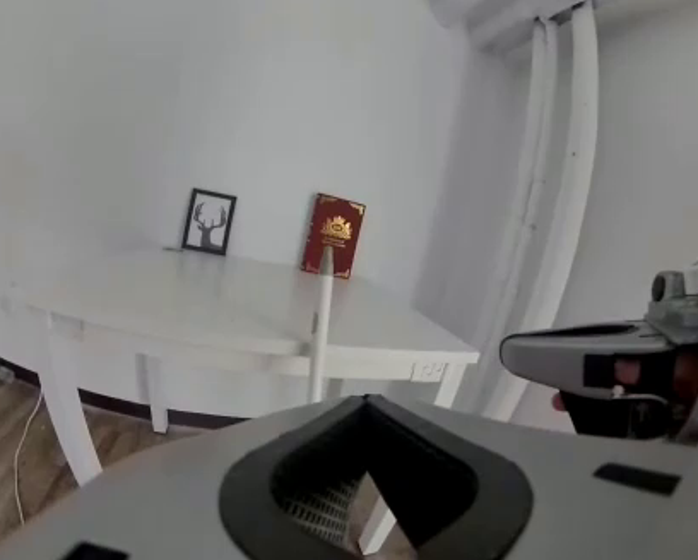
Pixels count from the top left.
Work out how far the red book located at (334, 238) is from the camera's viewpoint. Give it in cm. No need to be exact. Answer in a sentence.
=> In camera coordinates, the red book located at (334, 238) has a depth of 87 centimeters.
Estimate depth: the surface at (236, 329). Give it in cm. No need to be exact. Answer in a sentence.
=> From the viewpoint of this photo, the surface at (236, 329) is 34 centimeters away.
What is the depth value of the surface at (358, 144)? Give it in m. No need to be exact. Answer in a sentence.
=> Along the camera's viewing axis, the surface at (358, 144) is 0.85 meters out.
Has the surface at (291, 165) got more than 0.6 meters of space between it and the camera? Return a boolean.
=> True
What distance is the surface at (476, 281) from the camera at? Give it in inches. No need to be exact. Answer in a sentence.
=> The estimated depth of the surface at (476, 281) from the camera is 44 inches.
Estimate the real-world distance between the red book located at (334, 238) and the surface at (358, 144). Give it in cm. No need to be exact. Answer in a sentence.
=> Taking depth into account, the red book located at (334, 238) and the surface at (358, 144) are 35 centimeters apart.
